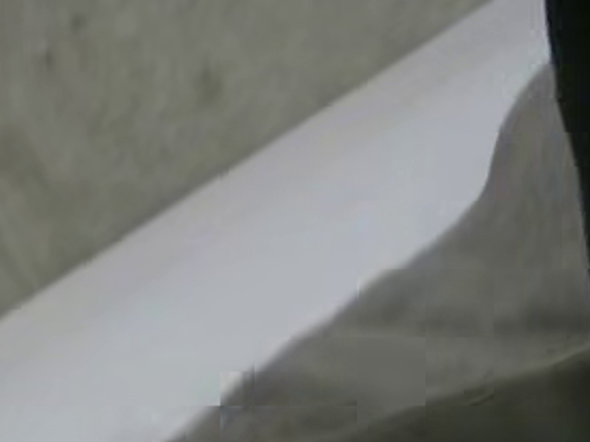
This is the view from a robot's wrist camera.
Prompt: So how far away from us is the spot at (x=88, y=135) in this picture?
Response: Somewhere near 65.7 centimetres.

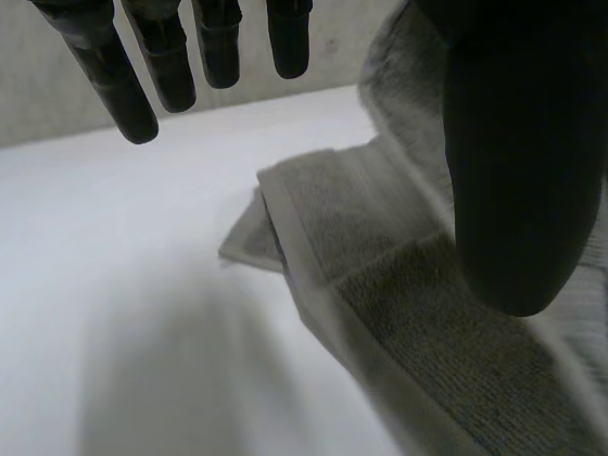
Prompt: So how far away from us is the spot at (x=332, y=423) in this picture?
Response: Somewhere near 29.8 centimetres.

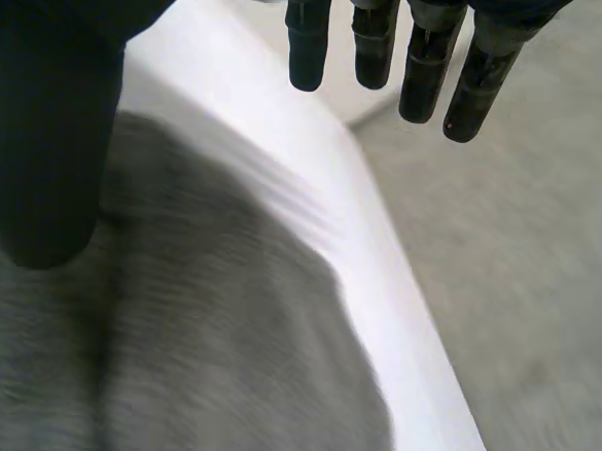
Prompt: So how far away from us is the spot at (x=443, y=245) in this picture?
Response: Somewhere near 71.7 centimetres.

